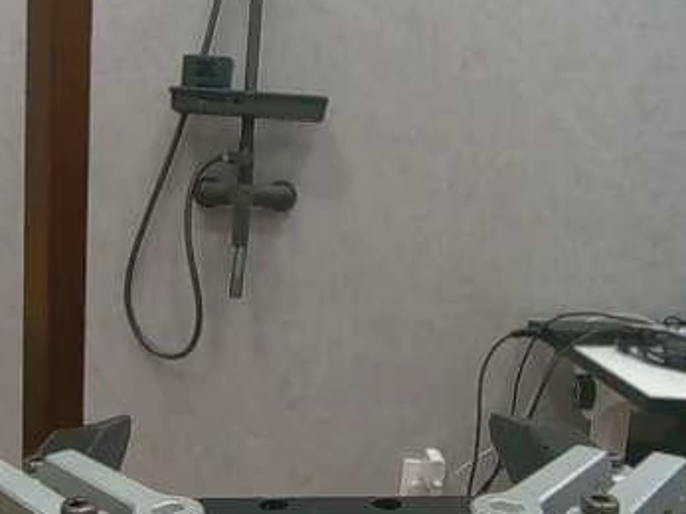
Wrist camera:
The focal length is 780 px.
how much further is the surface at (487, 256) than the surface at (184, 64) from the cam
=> The surface at (487, 256) is 0.21 meters farther back.
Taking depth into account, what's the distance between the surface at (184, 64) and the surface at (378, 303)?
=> I'd say 0.59 meters.
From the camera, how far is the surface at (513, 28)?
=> Around 1.50 meters.
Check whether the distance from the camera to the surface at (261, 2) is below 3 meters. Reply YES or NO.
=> YES
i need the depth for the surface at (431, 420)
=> It's about 1.58 meters away.
